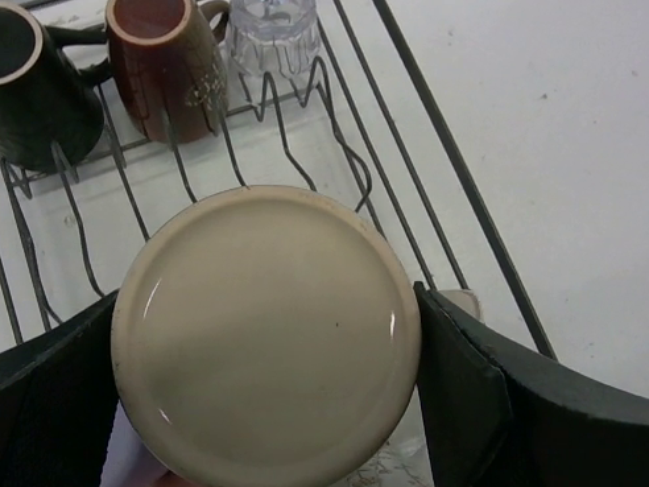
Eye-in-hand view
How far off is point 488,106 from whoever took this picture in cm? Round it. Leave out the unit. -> 37
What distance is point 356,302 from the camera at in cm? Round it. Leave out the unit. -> 12
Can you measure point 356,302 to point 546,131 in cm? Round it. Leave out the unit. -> 31
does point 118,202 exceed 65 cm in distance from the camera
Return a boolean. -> false
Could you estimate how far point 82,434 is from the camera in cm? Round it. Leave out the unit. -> 11
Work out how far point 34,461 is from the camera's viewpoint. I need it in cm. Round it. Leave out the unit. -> 9
